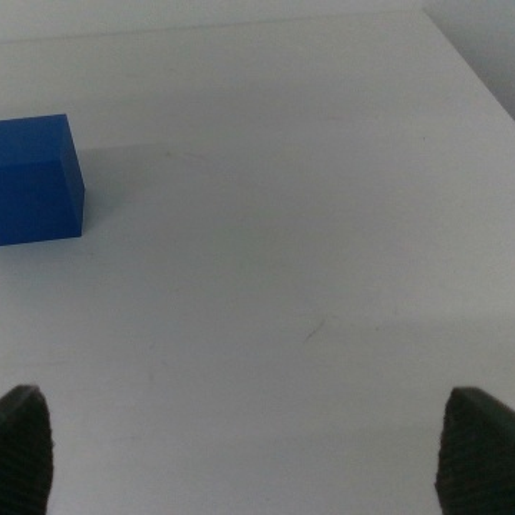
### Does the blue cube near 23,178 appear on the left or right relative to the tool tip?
That's left.

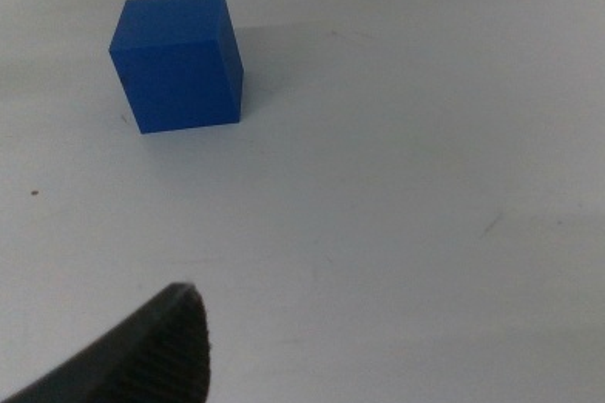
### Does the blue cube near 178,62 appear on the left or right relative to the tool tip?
That's left.

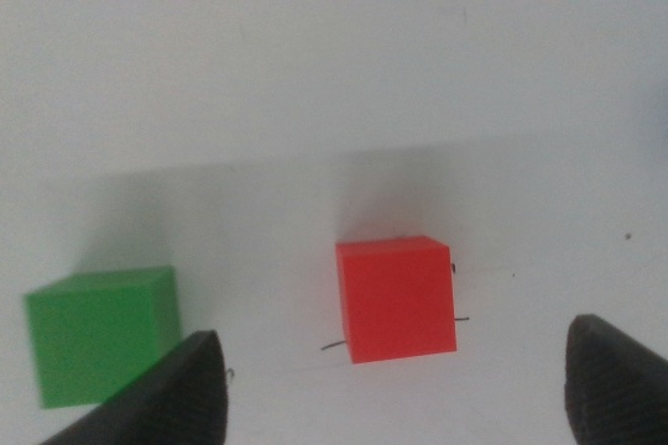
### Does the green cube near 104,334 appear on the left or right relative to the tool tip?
That's left.

